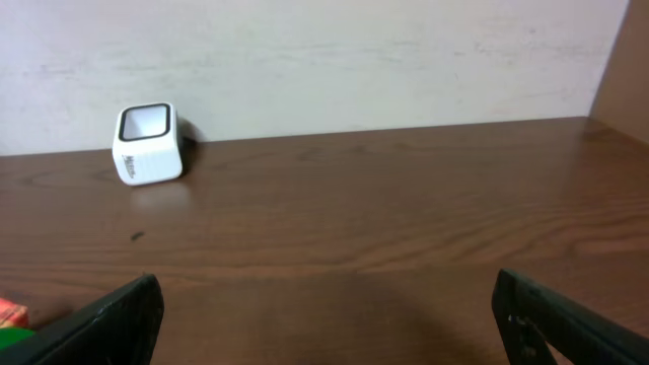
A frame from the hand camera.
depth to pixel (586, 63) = 575 millimetres
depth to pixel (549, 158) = 498 millimetres
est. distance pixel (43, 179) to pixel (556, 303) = 669 millimetres
